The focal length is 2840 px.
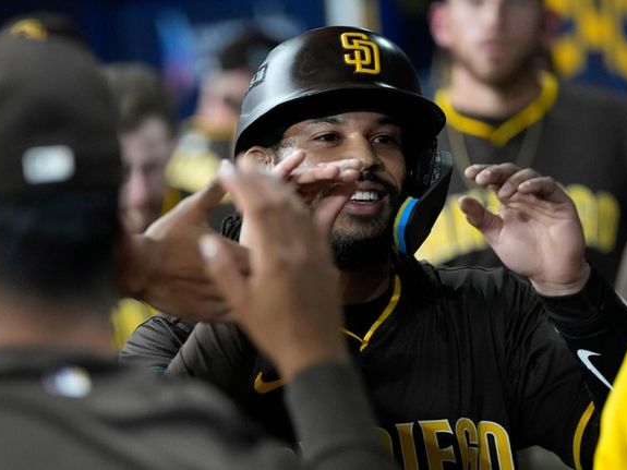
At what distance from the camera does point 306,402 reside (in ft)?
11.9

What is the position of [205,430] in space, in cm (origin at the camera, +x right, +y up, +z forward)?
(-13, -23, 338)

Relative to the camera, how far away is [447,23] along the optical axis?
10.9m

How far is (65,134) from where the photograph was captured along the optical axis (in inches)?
136

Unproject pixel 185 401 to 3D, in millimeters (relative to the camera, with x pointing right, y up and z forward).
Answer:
(-152, -199, 3393)

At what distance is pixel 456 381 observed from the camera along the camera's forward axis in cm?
608

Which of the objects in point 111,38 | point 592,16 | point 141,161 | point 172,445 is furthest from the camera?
point 111,38

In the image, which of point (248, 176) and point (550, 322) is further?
point (550, 322)

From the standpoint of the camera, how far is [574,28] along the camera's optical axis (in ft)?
45.3

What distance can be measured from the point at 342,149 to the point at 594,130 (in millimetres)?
4022

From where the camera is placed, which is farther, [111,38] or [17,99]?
[111,38]

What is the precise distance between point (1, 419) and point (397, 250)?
11.4ft

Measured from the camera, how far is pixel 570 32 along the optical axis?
1384cm

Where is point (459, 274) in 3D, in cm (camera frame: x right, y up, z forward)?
(34, -9, 663)

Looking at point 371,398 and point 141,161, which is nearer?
point 371,398

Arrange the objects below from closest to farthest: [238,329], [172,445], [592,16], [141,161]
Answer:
[172,445]
[238,329]
[141,161]
[592,16]

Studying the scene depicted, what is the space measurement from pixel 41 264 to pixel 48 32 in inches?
311

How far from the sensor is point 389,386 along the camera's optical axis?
6.08m

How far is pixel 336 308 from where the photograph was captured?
12.3 feet

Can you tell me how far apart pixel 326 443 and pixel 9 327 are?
1.45ft

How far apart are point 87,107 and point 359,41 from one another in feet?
9.98

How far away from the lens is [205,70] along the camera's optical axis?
17.3 meters

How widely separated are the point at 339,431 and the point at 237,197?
0.33 metres
